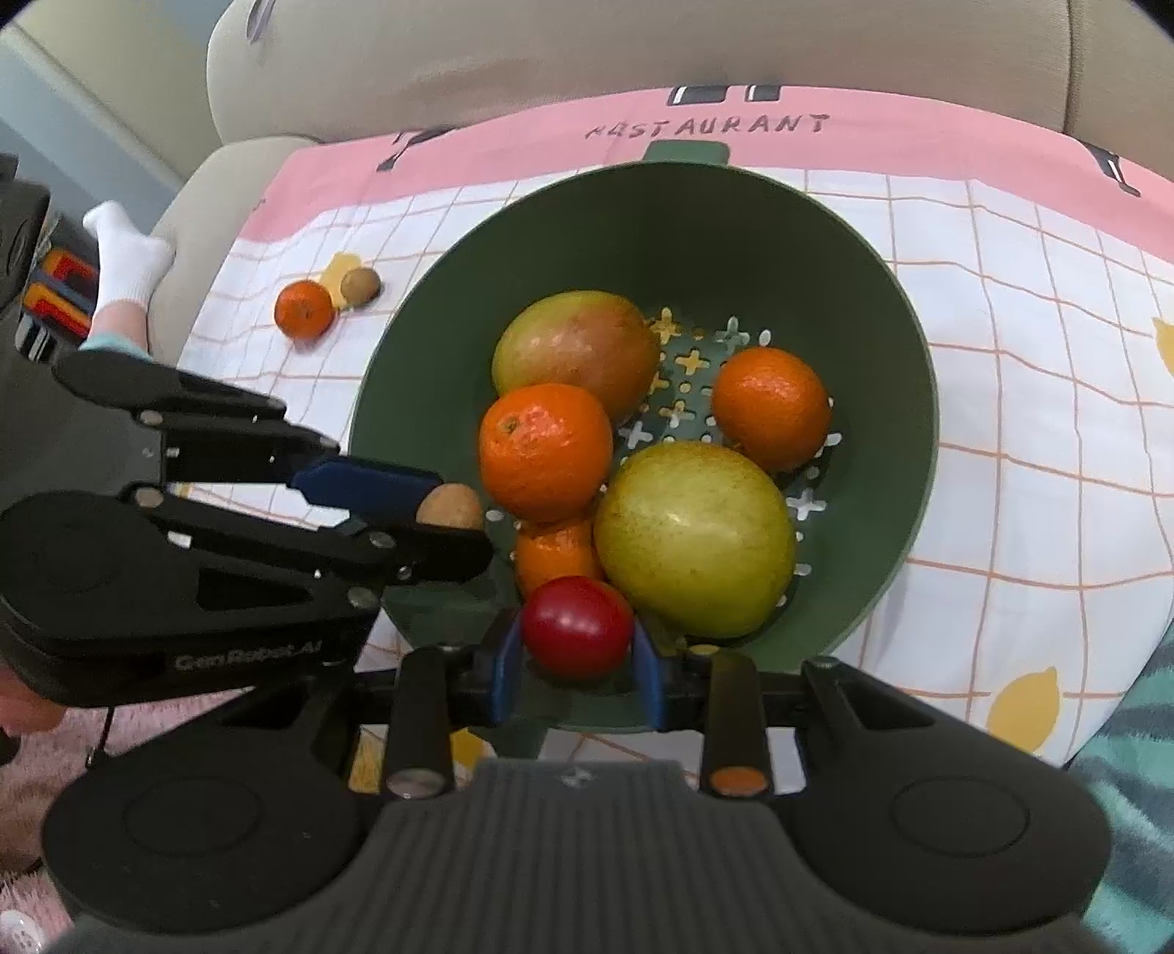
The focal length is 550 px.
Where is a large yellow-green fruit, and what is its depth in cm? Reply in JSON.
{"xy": [695, 534], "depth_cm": 15.9}
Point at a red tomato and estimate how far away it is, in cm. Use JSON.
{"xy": [577, 624], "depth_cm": 13.4}
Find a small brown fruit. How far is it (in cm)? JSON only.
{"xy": [360, 286], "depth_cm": 32.7}
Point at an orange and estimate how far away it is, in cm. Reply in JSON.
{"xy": [772, 405], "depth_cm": 17.7}
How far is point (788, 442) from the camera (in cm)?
17.9
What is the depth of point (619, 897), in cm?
3.8
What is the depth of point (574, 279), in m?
0.22
